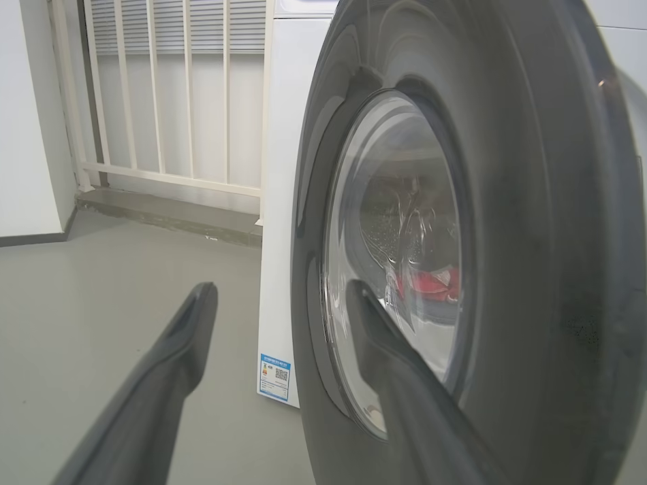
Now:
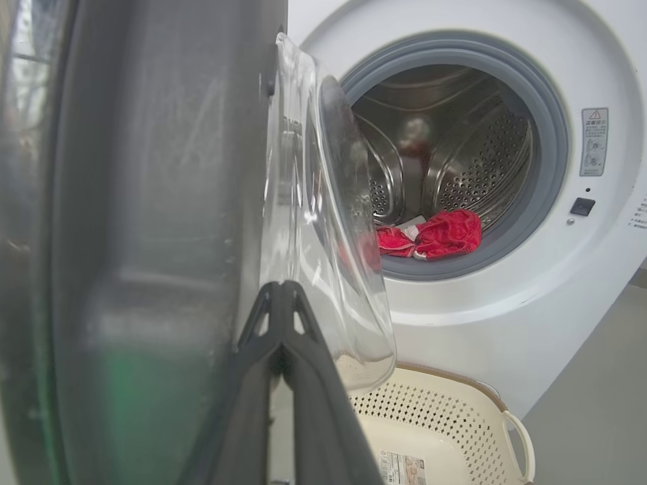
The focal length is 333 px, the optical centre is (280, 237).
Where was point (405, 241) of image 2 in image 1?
[438, 286]
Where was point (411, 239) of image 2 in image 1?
[445, 283]
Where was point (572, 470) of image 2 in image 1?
out of view
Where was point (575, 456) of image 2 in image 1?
out of view
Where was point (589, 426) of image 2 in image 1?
out of view
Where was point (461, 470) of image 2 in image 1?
out of view
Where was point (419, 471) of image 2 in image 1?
out of view
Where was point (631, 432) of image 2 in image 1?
out of view
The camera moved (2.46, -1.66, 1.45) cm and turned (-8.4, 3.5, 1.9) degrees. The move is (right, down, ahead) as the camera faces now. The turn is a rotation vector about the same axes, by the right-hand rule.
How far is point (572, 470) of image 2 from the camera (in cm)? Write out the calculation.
In image 1: out of view, so can't triangulate
Estimated depth ≈ 56.2 cm
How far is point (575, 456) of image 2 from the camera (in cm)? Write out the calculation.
In image 1: out of view, so can't triangulate
Estimated depth ≈ 58.3 cm
